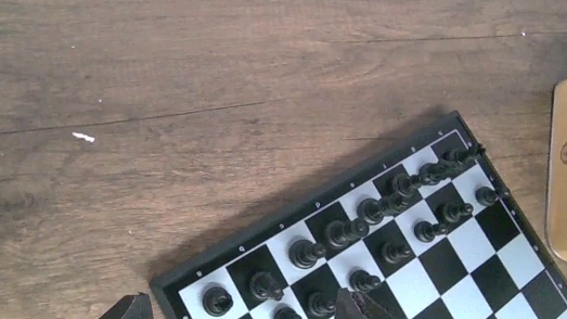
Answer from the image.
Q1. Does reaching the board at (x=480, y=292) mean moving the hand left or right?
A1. Right, as far as I can tell.

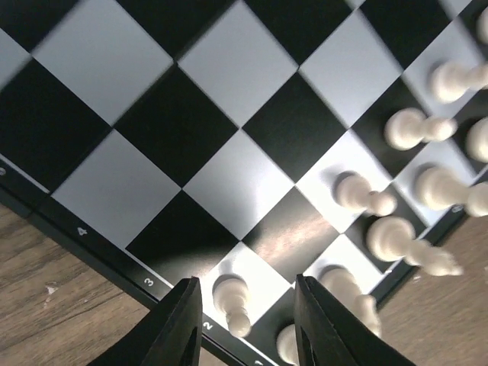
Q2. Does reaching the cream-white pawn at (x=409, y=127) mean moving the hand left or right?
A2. Right, as far as I can tell.

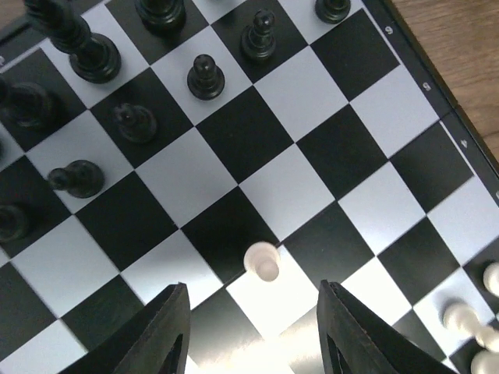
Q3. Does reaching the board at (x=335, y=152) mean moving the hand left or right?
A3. Right, as far as I can tell.

